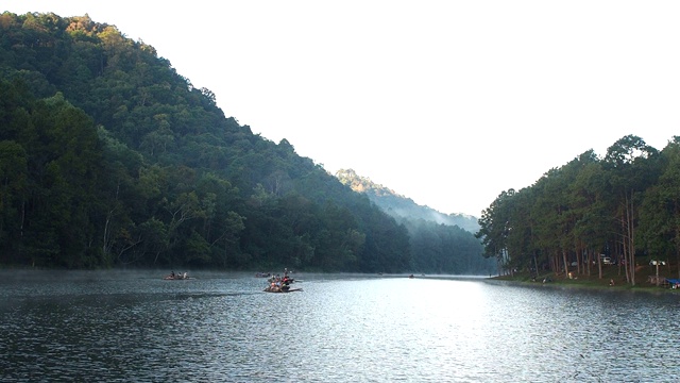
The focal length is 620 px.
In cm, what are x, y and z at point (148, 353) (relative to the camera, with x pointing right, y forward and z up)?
(-892, 2862, -753)

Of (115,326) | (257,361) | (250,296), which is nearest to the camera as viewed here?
(257,361)

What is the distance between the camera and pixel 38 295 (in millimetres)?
55562

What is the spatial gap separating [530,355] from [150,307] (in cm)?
3089

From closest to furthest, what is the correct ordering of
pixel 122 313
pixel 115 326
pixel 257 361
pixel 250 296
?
pixel 257 361, pixel 115 326, pixel 122 313, pixel 250 296

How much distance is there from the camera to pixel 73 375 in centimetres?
2333

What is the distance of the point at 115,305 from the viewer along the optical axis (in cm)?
4969

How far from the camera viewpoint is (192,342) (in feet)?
108

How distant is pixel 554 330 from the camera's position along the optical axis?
42.4 m

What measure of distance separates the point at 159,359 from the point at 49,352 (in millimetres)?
4908

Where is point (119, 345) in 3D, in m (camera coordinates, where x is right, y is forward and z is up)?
(-10.93, 30.52, -7.61)

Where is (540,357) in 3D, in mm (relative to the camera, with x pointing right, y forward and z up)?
(10121, 31109, -8403)

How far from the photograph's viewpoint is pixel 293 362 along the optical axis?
28.2m

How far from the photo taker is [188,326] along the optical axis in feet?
129

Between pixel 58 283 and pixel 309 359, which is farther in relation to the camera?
pixel 58 283

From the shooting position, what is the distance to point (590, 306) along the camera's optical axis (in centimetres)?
6175

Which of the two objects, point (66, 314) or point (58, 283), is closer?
point (66, 314)

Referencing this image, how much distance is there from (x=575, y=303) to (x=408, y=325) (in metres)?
29.6

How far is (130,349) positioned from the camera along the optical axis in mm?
29500

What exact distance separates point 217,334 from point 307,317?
13153mm

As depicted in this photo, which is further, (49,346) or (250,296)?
(250,296)

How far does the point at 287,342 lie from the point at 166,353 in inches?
297

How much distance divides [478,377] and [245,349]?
1174 centimetres
